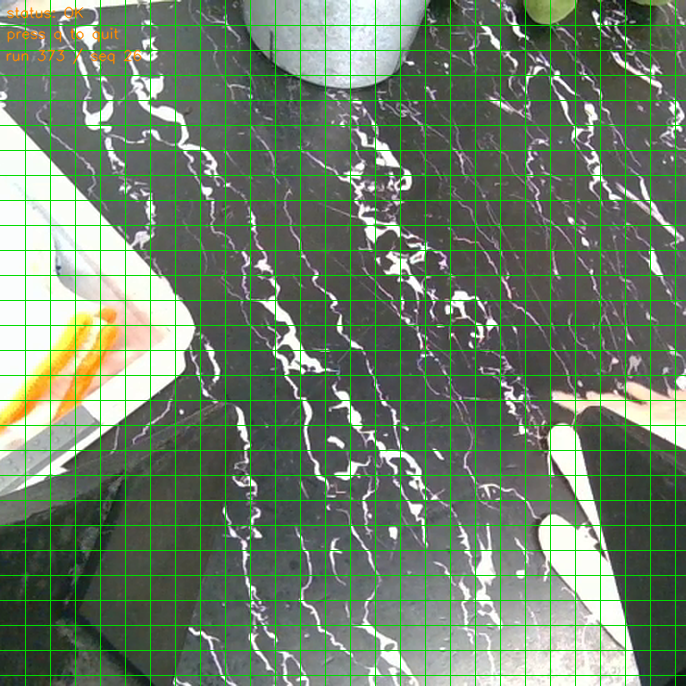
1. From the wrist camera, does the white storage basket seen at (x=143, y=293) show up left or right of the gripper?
left
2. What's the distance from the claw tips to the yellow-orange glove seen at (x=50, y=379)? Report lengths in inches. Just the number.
10.5
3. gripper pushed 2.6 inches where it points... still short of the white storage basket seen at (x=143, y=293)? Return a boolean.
True
